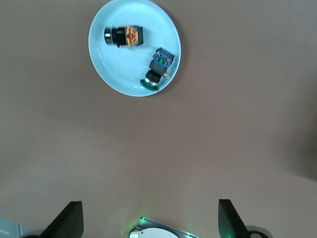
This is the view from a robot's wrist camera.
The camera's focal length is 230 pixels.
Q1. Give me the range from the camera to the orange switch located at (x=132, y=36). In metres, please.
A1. 0.414 metres

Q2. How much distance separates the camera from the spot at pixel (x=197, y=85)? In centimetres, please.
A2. 45.5 centimetres

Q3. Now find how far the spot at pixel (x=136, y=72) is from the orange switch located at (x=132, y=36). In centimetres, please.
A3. 8.0 centimetres

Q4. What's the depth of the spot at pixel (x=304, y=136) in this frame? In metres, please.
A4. 0.443 metres

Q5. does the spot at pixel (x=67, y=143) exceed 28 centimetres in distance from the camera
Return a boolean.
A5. true

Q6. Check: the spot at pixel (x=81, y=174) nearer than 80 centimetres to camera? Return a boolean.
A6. true

